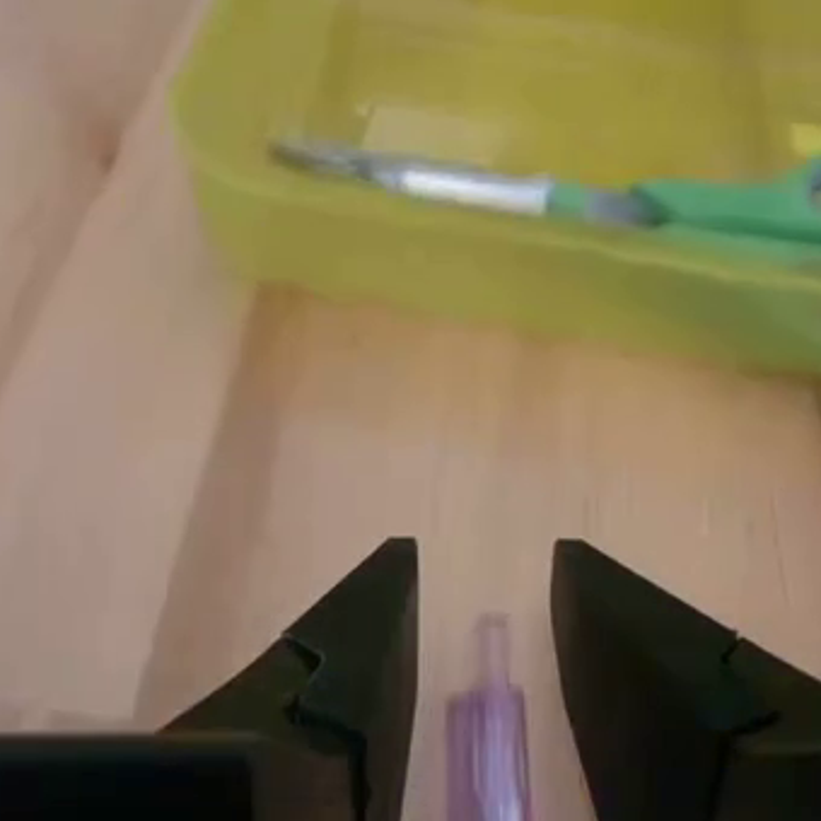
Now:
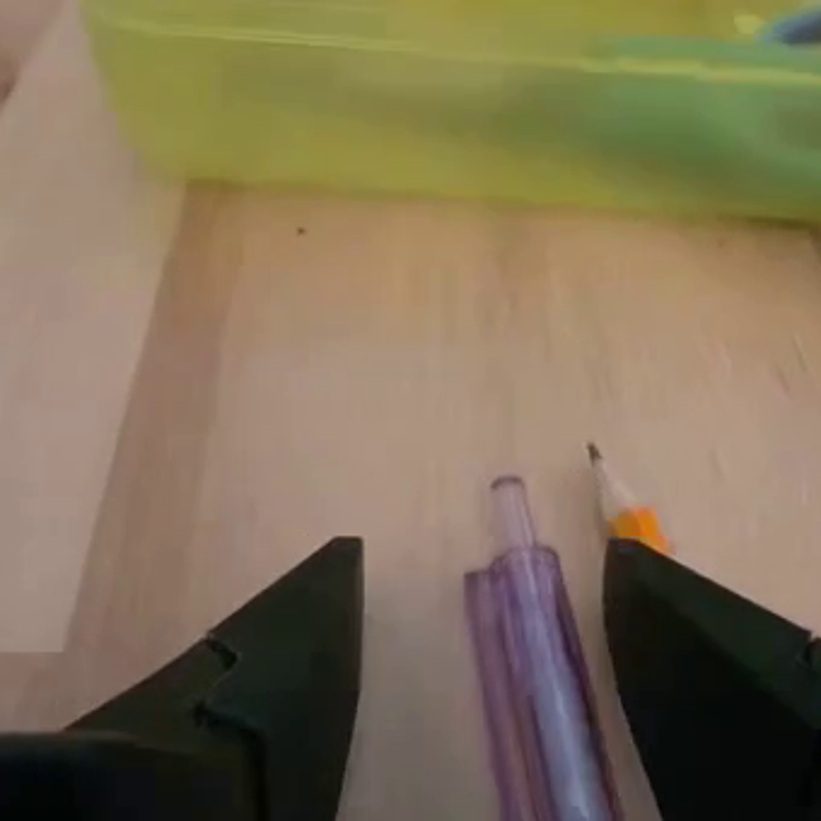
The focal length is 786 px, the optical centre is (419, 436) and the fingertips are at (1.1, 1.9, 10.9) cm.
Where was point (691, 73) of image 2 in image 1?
[714, 272]
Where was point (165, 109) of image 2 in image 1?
[245, 238]
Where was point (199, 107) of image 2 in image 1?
[274, 240]
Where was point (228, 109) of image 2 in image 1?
[299, 244]
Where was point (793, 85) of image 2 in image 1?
[807, 291]
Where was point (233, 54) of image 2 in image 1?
[307, 214]
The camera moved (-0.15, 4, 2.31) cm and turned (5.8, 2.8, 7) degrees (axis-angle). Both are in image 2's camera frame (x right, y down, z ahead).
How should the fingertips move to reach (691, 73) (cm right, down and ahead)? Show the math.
In image 1: (714, 272)
Lens distortion: small
Without the rotation = (714, 272) rotated by (-5.8, -2.8, -7) degrees = (650, 324)
Disparity in y = 324 − 73 = 251 px
Pixels from centre = 324 − 436 = -112 px
Depth = (focal length × move down − pixels from centre × move ahead) / disparity = (786 × 4 − (-112) × 2.31) / 251 = (3144 − (-258.72)) / 251 = 3402.72 / 251 = 13.6 cm
Right of the camera = (x − centre x) × depth / focal length = (691 − 419) × 13.6 / 786 = 4.7 cm
Down from the camera = (y − centre y) × depth / focal length = (73 − 436) × 13.6 / 786 = -6.3 cm
From the fingertips = (right, down, depth) − fingertips = (4.7, -6.3, 13.6) − (1.1, 1.9, 10.9) = (3.6, -8.2, 2.7) cm
If I closed now, would that point be between the fingertips? no
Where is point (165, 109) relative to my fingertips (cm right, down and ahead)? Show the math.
In image 1: (245, 238)
Lens distortion: small
Without the rotation = (245, 238) rotated by (-5.8, -2.8, -7) degrees = (190, 343)
Disparity in y = 343 − 109 = 234 px
Pixels from centre = 343 − 436 = -93 px
Depth = (focal length × move down − pixels from centre × move ahead) / disparity = (786 × 4 − (-93) × 2.31) / 234 = (3144 − (-214.83)) / 234 = 3358.83 / 234 = 14.4 cm
Right of the camera = (x − centre x) × depth / focal length = (165 − 419) × 14.4 / 786 = -4.7 cm
Down from the camera = (y − centre y) × depth / focal length = (109 − 436) × 14.4 / 786 = -6.0 cm
From the fingertips = (right, down, depth) − fingertips = (-4.7, -6.0, 14.4) − (1.1, 1.9, 10.9) = (-5.8, -7.9, 3.5) cm
If I closed now, would that point be between the fingertips? no
